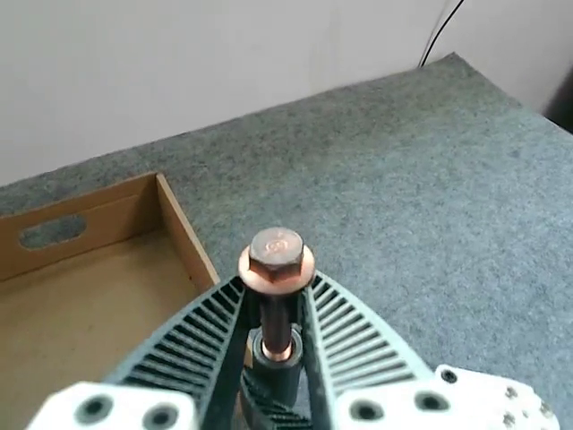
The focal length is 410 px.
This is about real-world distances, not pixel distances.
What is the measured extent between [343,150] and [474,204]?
0.154 metres

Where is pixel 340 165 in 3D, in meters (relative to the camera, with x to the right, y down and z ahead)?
(0.068, -0.049, 0.451)

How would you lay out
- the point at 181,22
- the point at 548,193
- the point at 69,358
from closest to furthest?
the point at 69,358
the point at 181,22
the point at 548,193

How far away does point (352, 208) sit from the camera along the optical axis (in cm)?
41.3

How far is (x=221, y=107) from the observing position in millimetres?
454

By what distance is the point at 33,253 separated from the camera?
0.306m

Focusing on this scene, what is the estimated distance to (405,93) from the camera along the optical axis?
56.6 centimetres

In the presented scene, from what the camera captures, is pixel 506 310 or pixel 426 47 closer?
pixel 506 310

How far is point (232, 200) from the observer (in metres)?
0.391

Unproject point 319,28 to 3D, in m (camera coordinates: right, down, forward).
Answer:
(0.043, -0.199, 0.448)

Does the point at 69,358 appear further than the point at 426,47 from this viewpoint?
No

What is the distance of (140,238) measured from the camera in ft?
1.133

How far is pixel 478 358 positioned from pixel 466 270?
8.6 centimetres

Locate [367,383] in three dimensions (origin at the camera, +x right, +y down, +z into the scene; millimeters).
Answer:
(17, 34, 79)

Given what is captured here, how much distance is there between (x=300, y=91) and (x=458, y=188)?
0.218 meters

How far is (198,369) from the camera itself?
86 millimetres

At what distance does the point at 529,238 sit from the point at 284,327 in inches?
15.65

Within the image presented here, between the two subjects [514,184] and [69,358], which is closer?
[69,358]

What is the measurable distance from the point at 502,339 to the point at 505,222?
0.139 m

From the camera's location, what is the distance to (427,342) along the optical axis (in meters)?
0.331

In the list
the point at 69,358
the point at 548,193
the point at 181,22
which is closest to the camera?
the point at 69,358

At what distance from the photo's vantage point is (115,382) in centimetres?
8.0
